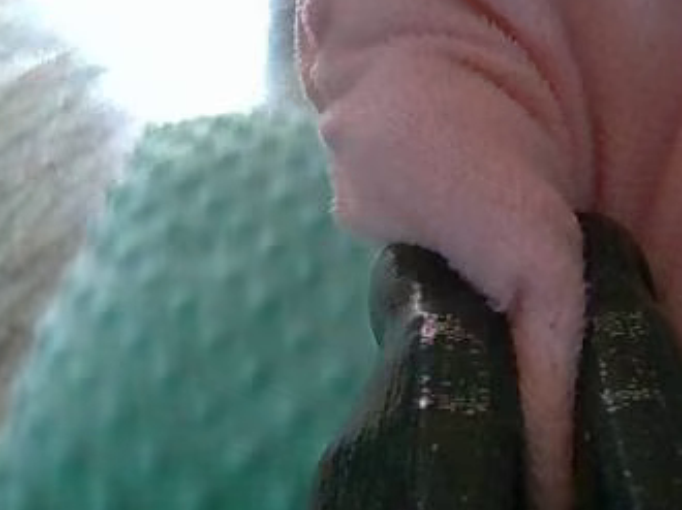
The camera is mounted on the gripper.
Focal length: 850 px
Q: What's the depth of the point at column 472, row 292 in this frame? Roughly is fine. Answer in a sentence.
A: The estimated depth of the point at column 472, row 292 from the camera is 8 centimeters.
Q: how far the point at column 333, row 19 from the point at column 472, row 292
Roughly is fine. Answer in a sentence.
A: Going straight from the point at column 333, row 19 to the point at column 472, row 292 covers 5 centimeters.
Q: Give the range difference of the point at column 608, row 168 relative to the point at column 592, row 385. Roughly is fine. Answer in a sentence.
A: The point at column 608, row 168 is more remote from the camera than the point at column 592, row 385 by 3 centimeters.
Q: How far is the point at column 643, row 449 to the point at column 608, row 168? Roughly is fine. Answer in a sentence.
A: Taking depth into account, the point at column 643, row 449 and the point at column 608, row 168 are 4 centimeters apart.
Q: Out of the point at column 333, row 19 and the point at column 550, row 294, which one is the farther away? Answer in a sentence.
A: In terms of distance to the camera, between the point at column 333, row 19 and the point at column 550, row 294 the larger belongs to the point at column 333, row 19.
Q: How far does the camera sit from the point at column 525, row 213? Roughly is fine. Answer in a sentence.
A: The scene depth at the point at column 525, row 213 is 7 centimeters.
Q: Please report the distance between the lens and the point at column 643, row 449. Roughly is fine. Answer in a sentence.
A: The estimated depth of the point at column 643, row 449 from the camera is 6 centimeters.
